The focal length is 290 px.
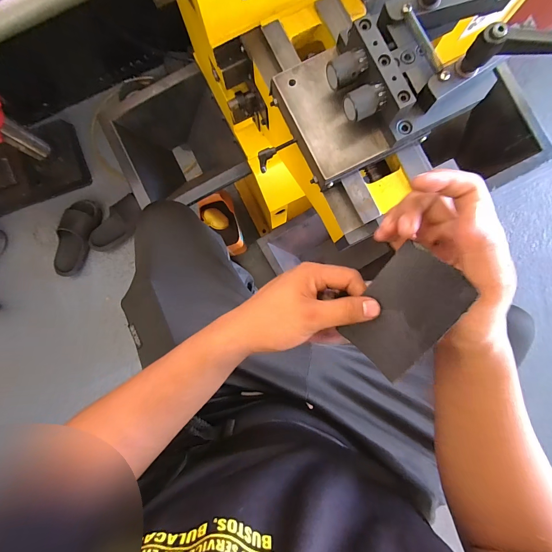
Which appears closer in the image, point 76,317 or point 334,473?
point 334,473

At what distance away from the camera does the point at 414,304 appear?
23.3 cm

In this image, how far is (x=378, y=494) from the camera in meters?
0.270

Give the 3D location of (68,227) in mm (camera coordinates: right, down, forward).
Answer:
(-694, -164, 963)

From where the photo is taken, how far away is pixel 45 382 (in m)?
1.133

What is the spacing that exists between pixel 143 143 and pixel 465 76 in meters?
0.628

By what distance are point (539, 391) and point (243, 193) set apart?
126.6cm

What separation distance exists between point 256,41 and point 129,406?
0.480 m

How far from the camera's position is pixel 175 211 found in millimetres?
461

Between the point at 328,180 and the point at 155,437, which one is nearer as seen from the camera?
the point at 155,437

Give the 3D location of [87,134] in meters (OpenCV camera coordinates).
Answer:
(-0.668, -0.502, 1.020)

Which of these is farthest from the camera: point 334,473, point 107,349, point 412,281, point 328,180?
point 107,349

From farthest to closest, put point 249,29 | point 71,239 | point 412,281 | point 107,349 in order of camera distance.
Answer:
1. point 107,349
2. point 71,239
3. point 249,29
4. point 412,281

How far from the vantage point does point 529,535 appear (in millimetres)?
251

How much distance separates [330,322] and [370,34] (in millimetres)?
315

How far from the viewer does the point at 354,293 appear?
26.9 centimetres

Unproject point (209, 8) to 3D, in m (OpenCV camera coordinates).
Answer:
(-0.083, -0.334, 0.359)

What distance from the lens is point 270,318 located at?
0.247m

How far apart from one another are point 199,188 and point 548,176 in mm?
1221

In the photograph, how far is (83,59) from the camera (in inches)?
36.82

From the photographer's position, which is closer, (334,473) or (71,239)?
(334,473)

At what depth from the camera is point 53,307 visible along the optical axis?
1.033 m

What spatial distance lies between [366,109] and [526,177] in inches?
41.30
